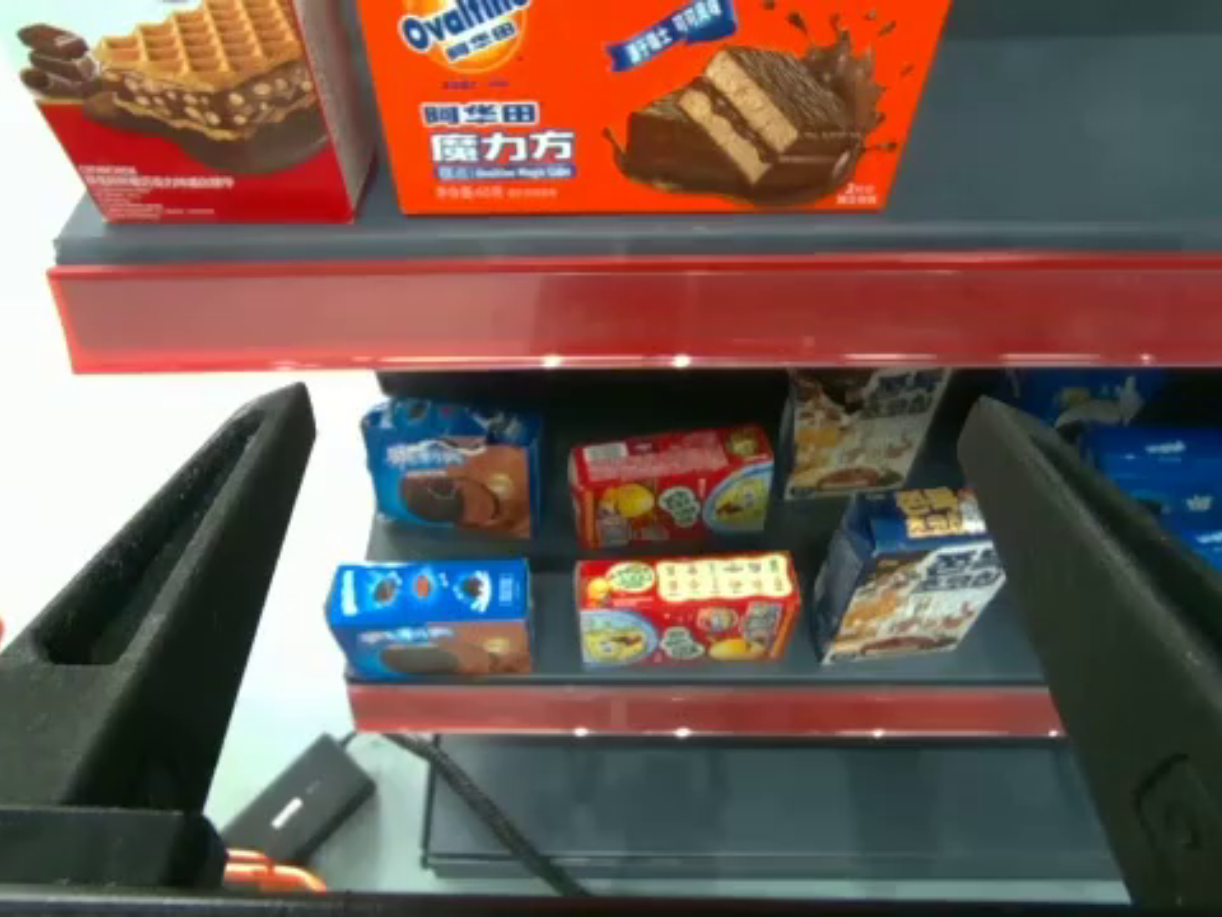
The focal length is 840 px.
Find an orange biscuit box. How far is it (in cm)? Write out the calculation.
Location: (640, 105)
Opposite edges: (380, 106), (912, 106)
Size in pixels = 912 − 380 = 532 px
Real size ≈ 16.2 cm
Depth = focal length × real size / size in pixels = 840 × 16.2 / 532 = 25.6 cm
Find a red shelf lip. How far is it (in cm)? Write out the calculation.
Location: (907, 306)
Opposite edges: (716, 259), (717, 366)
Size in pixels = √((717 − 716)² + (366 − 259)²) = 107 px
Real size ≈ 3.6 cm
Depth = focal length × real size / size in pixels = 840 × 3.6 / 107 = 28.3 cm
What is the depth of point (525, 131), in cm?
26.1
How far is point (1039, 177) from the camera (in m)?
0.300
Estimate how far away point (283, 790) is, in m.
1.006
